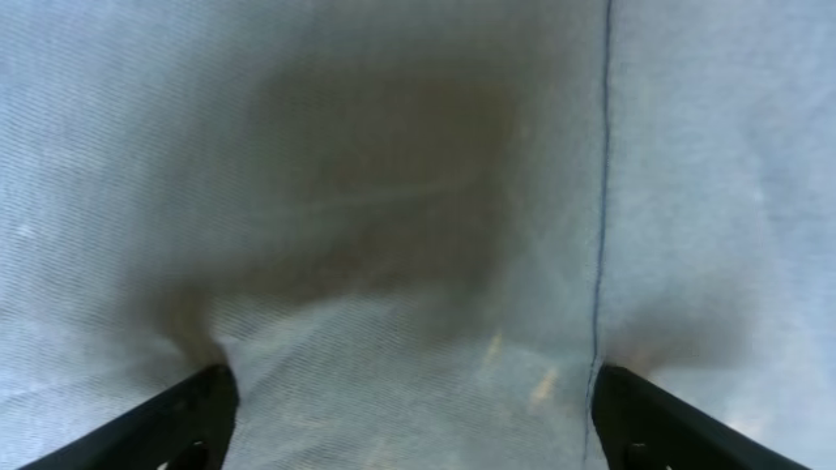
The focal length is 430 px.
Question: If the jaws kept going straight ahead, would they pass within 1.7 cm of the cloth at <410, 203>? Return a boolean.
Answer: False

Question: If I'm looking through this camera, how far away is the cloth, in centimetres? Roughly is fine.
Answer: Approx. 9 cm

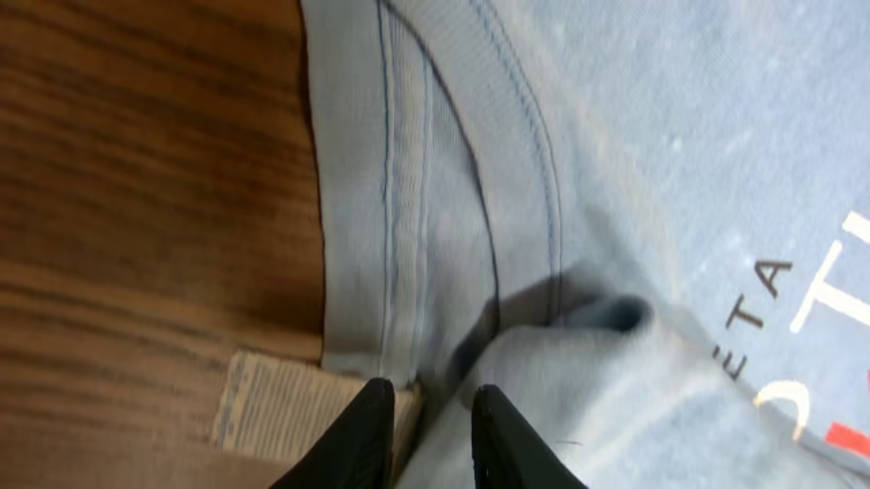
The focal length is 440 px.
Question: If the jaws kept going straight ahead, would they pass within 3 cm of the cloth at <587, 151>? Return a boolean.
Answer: False

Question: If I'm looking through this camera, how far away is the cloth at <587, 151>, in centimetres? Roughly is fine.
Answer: Approx. 11 cm

